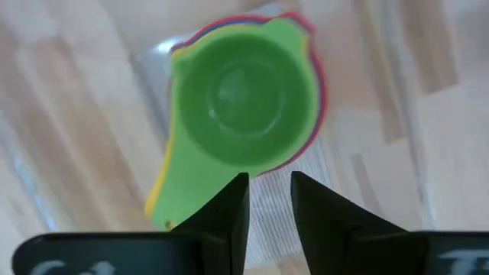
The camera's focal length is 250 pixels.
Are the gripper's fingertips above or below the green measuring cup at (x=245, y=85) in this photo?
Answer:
Below.
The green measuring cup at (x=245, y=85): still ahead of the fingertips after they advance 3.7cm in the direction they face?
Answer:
Yes.
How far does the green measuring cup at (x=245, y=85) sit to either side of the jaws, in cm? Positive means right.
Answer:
-1.1
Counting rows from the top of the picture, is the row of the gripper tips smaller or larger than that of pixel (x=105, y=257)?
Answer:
Smaller.
